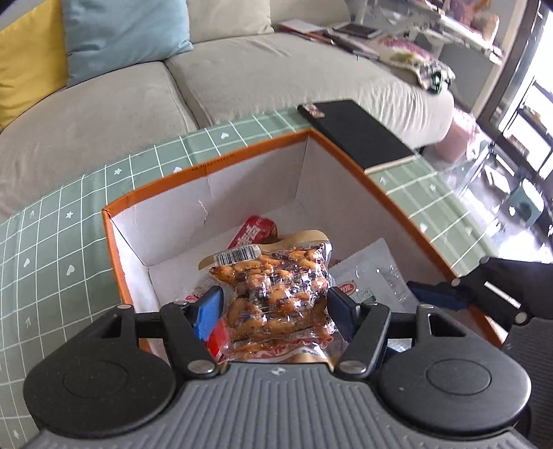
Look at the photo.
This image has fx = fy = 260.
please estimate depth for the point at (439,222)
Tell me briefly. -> 0.349 m or so.
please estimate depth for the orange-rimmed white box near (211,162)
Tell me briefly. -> 0.212 m or so.
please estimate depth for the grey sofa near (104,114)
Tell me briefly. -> 0.439 m or so.
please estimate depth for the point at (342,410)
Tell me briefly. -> 0.045 m or so.
